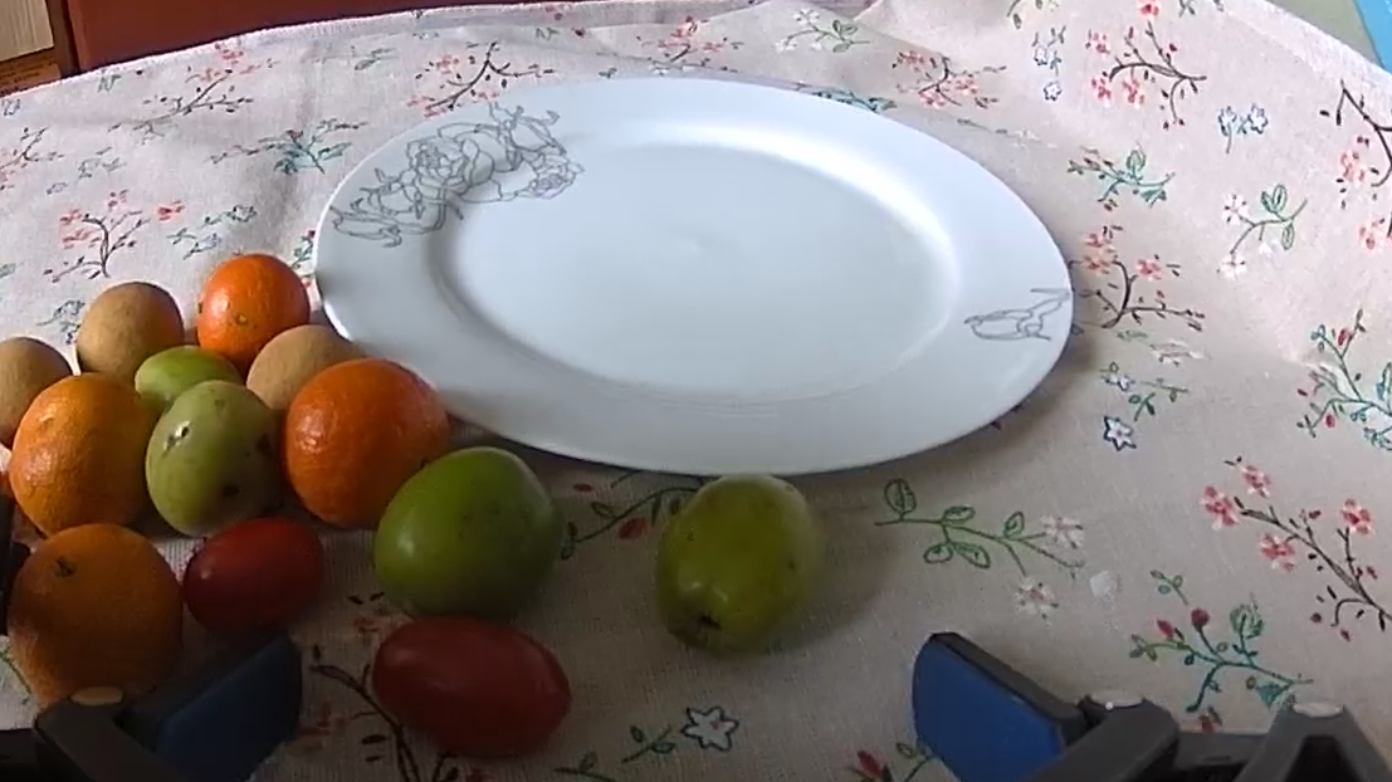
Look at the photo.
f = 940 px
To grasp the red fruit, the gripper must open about 3 cm.
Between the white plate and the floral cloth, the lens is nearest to the white plate.
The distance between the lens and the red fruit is 14 cm.
